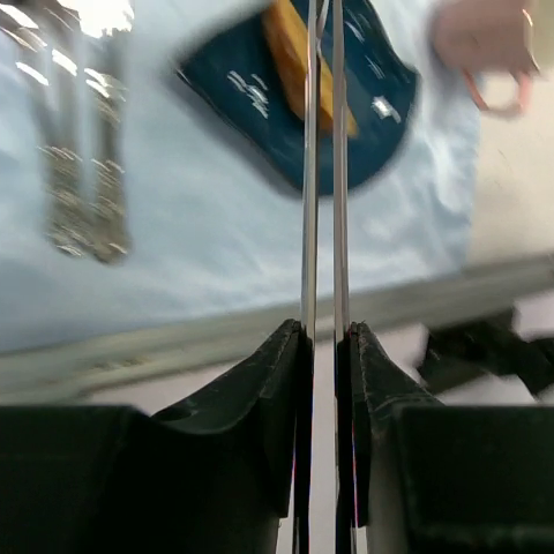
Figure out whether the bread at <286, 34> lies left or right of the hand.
left
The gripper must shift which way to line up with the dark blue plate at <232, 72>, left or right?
left
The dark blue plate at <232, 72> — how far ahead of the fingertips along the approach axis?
0.215 metres
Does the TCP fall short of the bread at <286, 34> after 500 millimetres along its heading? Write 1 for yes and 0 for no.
0
